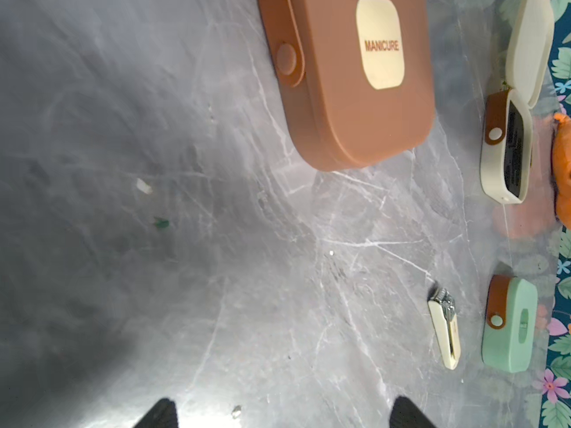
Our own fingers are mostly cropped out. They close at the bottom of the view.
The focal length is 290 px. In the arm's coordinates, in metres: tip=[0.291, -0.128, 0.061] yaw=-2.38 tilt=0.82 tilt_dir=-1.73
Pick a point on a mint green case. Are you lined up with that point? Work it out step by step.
Mint green case: pixel (507, 343)
Spot straight below the gripper: (220, 364)
Error right in the picture ≈ 0.346 m
Error up in the picture ≈ -0.059 m (measured in the arm's xy plane; from this camera angle, the point appears above the landing spot)
Picture right, in the arm's axes = (cos(yaw), sin(yaw)) = (cos(-2.38), sin(-2.38)) = (-0.724, -0.690)
Picture up, in the arm's axes = (-sin(yaw), cos(yaw)) = (0.690, -0.724)
Move = error right * picture right + error up * picture up = 0.346 * (-0.724, -0.690) + (-0.059) * (0.690, -0.724) = (-0.291, -0.196) m
New position = tip + move = (0.291, -0.128) + (-0.291, -0.196) = (0.000, -0.324) m
Length of the move = sqrt((-0.291)^2 + (-0.196)^2) = 0.351 m
Lined up (within 0.02 m)? 0.351 >= 0.02, so no
